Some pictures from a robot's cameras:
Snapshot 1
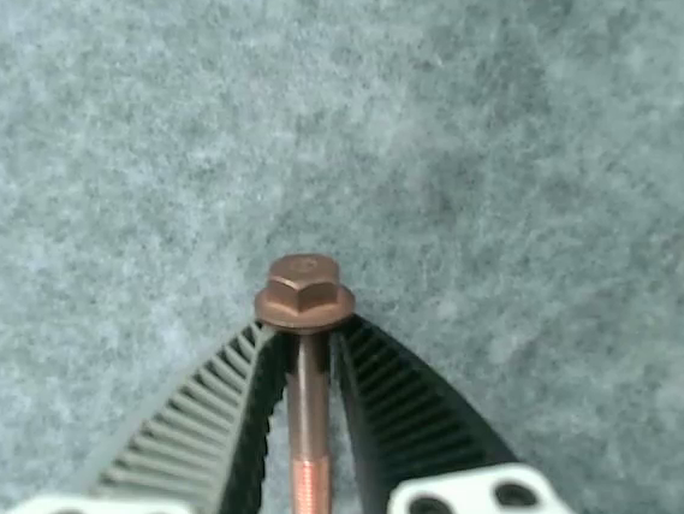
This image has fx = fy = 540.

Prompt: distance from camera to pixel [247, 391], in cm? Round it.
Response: Approx. 10 centimetres.

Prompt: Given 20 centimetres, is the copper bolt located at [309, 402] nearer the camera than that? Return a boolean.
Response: True

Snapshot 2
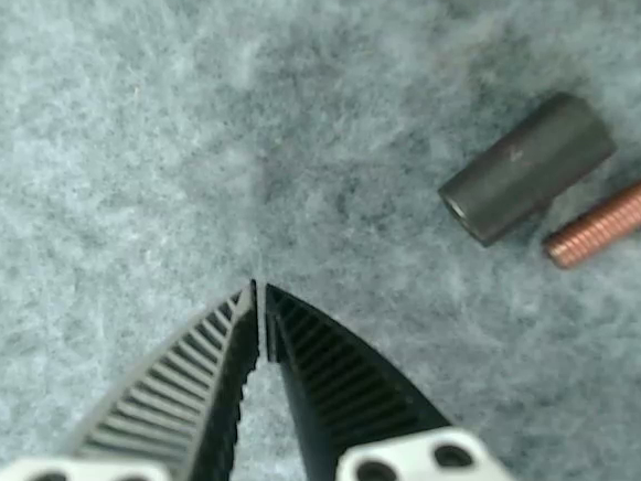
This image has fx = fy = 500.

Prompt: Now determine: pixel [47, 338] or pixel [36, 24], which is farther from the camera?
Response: Pixel [47, 338].

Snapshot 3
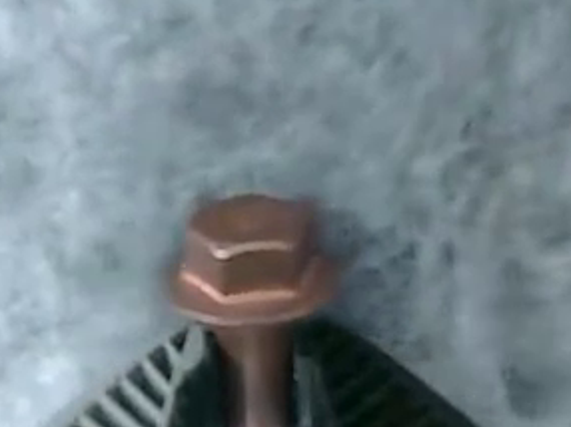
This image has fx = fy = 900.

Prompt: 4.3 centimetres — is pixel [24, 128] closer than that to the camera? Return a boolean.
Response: False

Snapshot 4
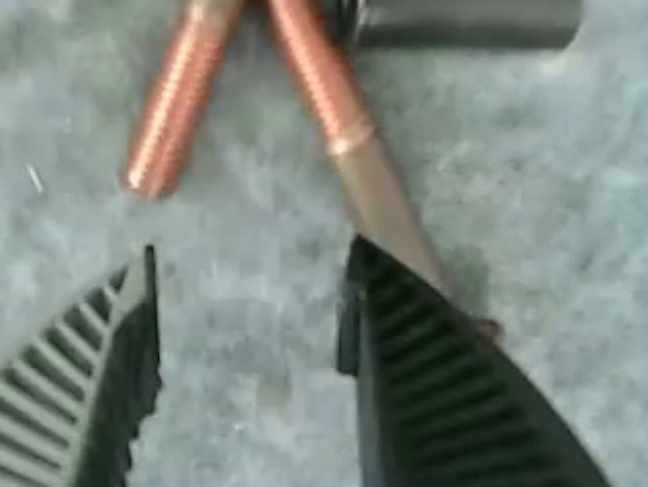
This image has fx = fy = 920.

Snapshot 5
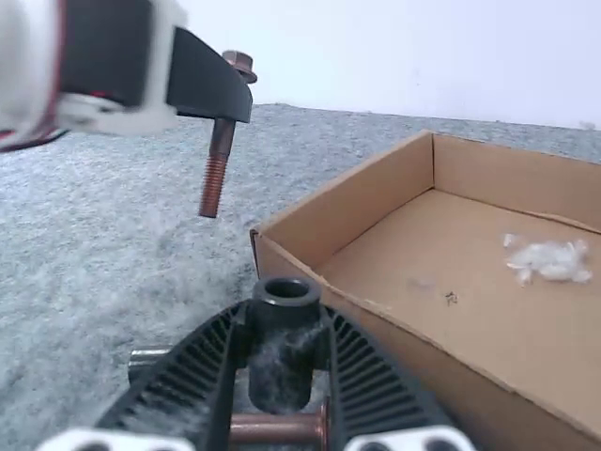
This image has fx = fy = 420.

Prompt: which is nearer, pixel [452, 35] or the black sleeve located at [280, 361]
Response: The black sleeve located at [280, 361].

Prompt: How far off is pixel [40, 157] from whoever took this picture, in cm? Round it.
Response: Approx. 42 centimetres.

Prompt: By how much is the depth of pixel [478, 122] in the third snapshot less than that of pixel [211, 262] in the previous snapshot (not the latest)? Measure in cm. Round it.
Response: 5 centimetres.

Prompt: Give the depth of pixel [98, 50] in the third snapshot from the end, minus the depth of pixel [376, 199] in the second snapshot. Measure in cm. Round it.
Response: -2 centimetres.

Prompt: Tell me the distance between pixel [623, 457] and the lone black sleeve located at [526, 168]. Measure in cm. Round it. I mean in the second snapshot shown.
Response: Approx. 10 centimetres.

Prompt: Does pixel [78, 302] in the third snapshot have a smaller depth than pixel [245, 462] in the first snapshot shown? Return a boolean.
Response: False

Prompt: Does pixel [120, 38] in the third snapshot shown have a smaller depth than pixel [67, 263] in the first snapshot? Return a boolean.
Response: True

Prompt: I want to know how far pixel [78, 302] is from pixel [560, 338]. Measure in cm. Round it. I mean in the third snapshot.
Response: Approx. 6 centimetres.

